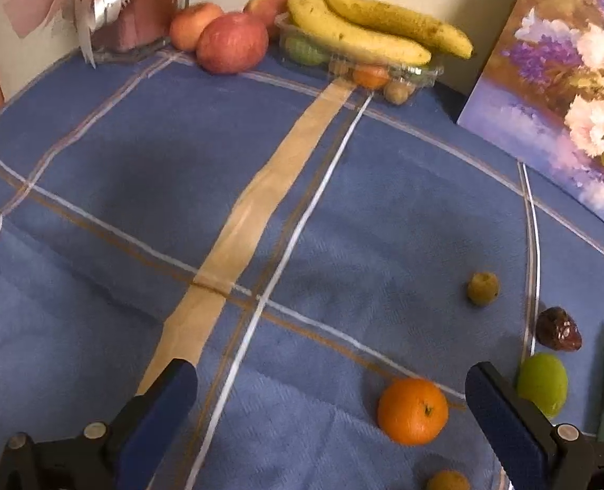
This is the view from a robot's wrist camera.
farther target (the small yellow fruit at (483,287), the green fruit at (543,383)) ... small yellow fruit
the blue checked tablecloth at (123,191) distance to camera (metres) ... 0.21
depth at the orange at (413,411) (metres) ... 0.14
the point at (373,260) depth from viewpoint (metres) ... 0.21
